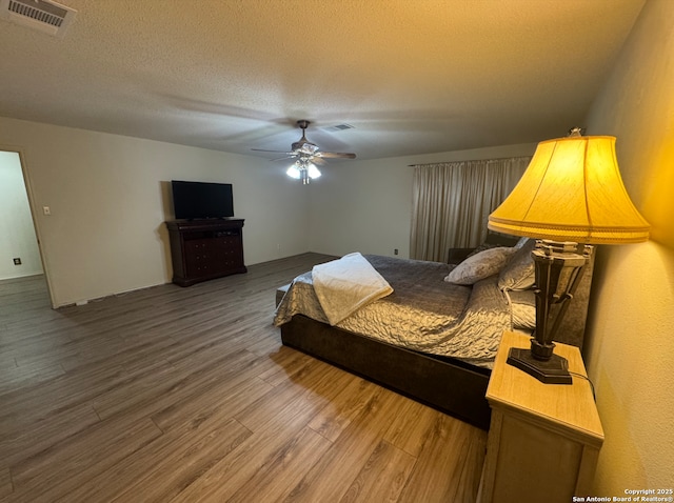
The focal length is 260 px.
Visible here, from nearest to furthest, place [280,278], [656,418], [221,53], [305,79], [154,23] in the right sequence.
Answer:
[656,418] < [154,23] < [221,53] < [305,79] < [280,278]

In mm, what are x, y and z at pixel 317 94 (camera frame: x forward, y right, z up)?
(2287, -170, 1375)

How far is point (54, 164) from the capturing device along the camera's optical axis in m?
3.34

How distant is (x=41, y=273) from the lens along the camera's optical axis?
16.4 ft

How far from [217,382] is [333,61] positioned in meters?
2.55

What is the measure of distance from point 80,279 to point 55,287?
263mm

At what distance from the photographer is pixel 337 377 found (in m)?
2.21

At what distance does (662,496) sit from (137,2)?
2652 millimetres

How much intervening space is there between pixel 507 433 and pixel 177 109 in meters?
3.57

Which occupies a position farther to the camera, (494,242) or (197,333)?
(494,242)

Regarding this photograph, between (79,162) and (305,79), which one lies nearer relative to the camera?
(305,79)

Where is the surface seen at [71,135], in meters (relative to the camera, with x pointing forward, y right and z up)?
(3.41, -3.47, 1.52)

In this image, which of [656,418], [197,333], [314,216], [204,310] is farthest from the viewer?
[314,216]

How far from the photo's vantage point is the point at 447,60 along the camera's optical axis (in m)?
1.76

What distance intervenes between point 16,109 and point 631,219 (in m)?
4.85

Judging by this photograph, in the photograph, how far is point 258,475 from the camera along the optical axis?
1.41 m

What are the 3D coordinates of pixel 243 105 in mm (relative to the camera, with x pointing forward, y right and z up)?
(2562, -912, 1428)

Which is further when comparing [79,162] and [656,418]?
[79,162]

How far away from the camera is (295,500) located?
1.30 metres

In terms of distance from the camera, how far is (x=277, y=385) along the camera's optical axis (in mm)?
2086

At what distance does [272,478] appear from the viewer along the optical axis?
1399mm

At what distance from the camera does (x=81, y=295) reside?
369cm

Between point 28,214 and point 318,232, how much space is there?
5.63 m
